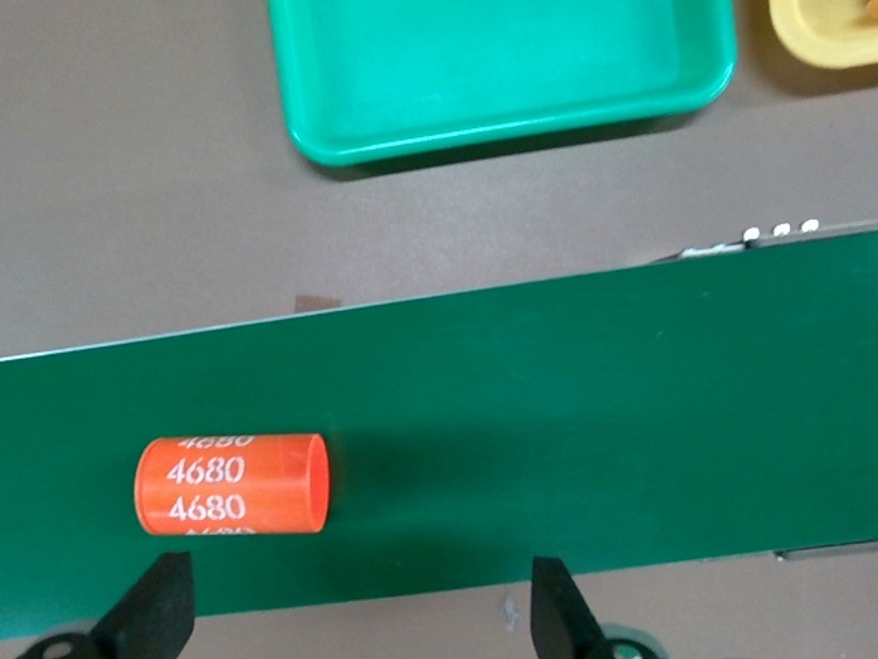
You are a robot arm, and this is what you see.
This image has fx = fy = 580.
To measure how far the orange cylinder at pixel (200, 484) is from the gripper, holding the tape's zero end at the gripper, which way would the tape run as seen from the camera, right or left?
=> left
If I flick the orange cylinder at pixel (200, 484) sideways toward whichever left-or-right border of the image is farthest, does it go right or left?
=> right
